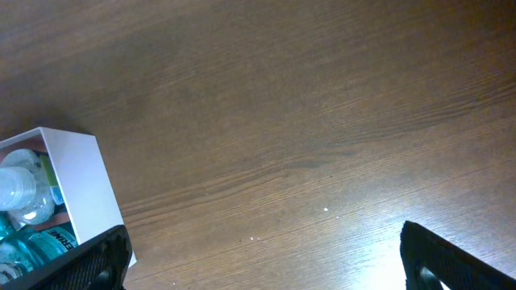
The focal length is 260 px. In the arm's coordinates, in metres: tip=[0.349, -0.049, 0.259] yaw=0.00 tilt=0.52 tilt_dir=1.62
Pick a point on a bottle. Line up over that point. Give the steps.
Bottle: pixel (27, 200)
Spot straight below the gripper: (262, 187)
Gap right in the picture ≈ -0.231 m
Gap up in the picture ≈ -0.007 m
Picture right, in the arm's axes = (cos(yaw), sin(yaw)) = (cos(0.00), sin(0.00)) = (1.000, 0.000)
Picture up, in the arm's axes = (-sin(yaw), cos(yaw)) = (0.000, 1.000)
Move = gap right * picture right + gap up * picture up = -0.231 * (1.000, 0.000) + (-0.007) * (0.000, 1.000) = (-0.231, -0.007) m
New position = tip + move = (0.349, -0.049) + (-0.231, -0.007) = (0.118, -0.056) m
Distance to move = sqrt((-0.231)^2 + (-0.007)^2) = 0.231 m
Already lined up (within 0.02 m)? 0.231 >= 0.02, so no
